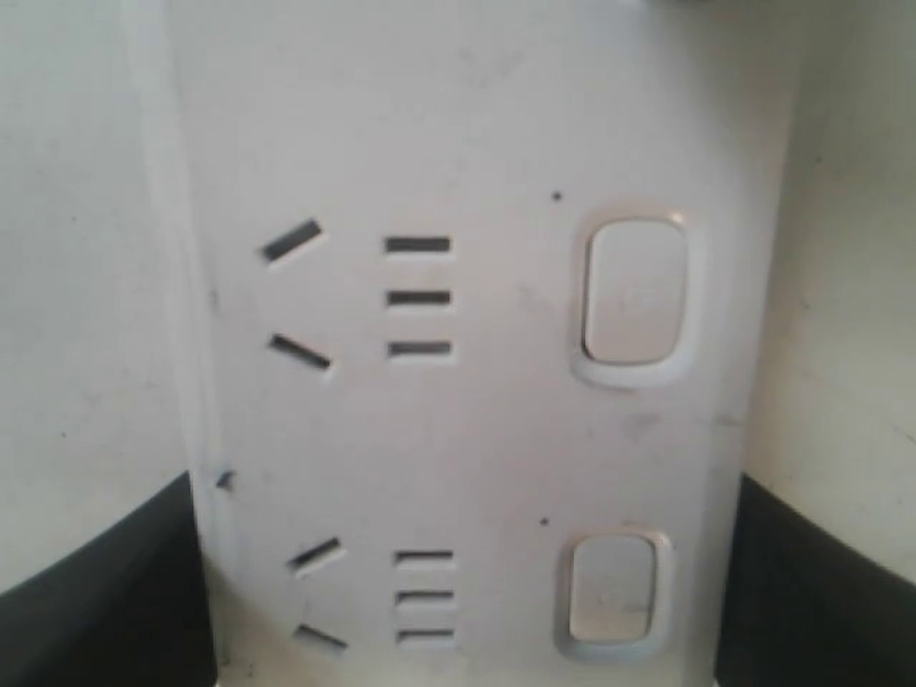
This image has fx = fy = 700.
Work out how far left or right the switches seen at (637, 299) is from the claw. In millimeters, please. right by 15
Specify the displacement of the fingertips to the power strip seen at (488, 415), resolved along the gripper's left-right, up-down and forward-back axes. In millimeters, please. right by 1, up by 39, back by 42
